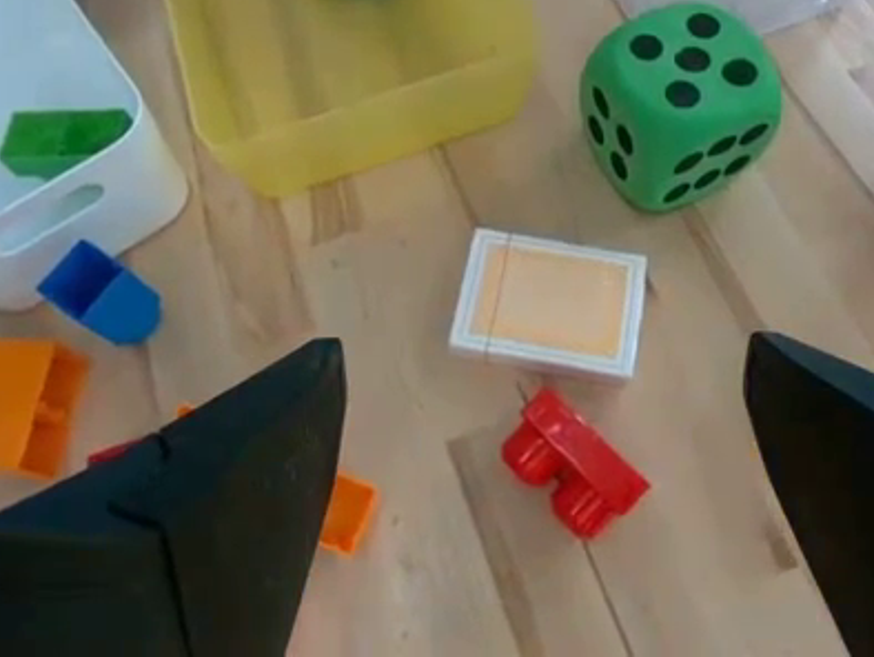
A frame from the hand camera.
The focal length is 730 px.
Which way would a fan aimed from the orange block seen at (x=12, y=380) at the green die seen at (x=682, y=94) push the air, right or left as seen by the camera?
right

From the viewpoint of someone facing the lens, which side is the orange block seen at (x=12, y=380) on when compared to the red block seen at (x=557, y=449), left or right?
right

